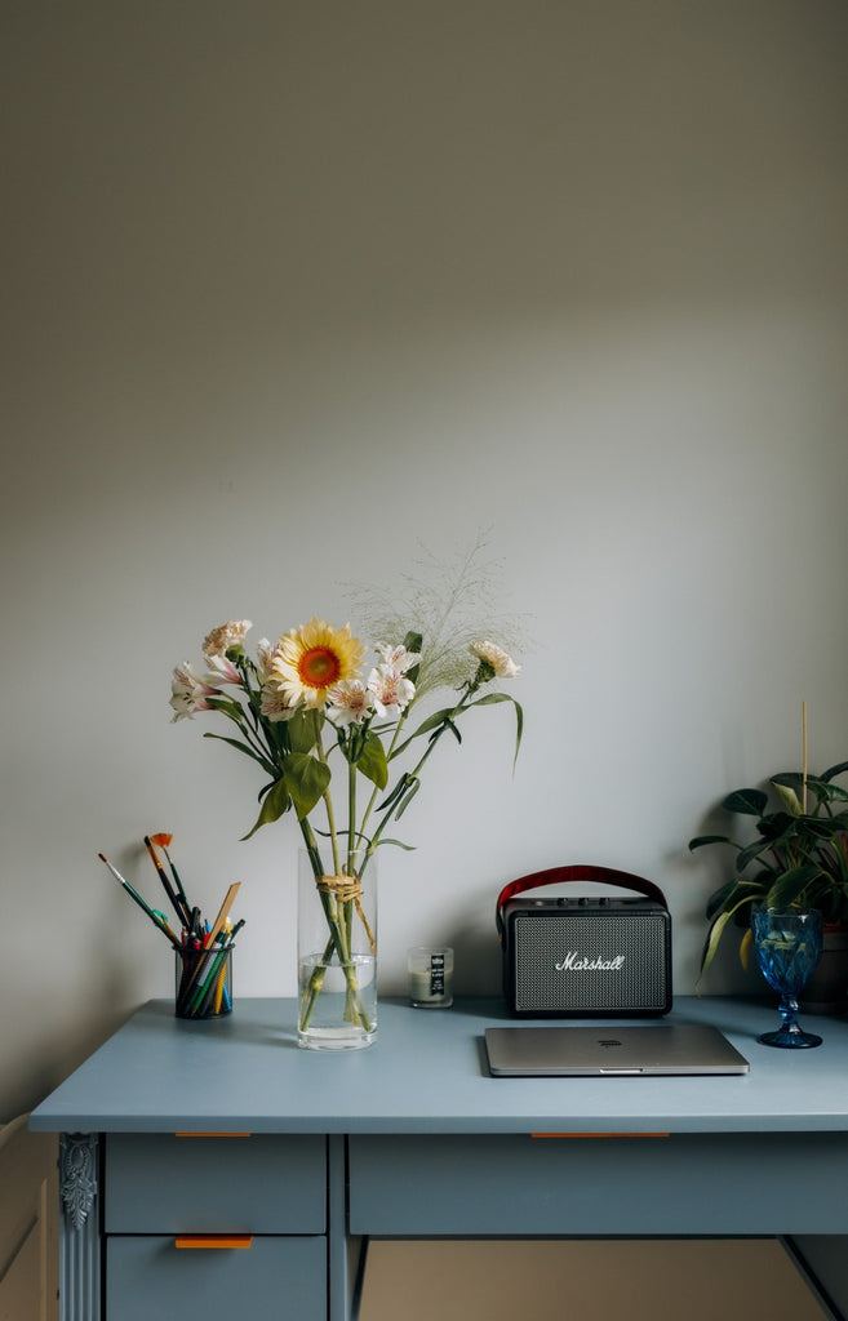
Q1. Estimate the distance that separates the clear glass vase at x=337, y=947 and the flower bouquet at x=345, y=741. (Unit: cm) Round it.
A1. About 28 centimeters

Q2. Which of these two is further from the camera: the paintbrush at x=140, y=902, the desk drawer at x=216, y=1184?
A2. The paintbrush

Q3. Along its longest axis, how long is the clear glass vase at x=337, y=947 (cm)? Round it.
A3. About 28 centimeters

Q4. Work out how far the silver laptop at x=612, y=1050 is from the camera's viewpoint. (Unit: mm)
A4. About 2026 millimeters

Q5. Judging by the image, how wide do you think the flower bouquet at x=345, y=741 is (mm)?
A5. About 460 millimeters

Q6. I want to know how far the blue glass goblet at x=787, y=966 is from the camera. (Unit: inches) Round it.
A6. About 82 inches

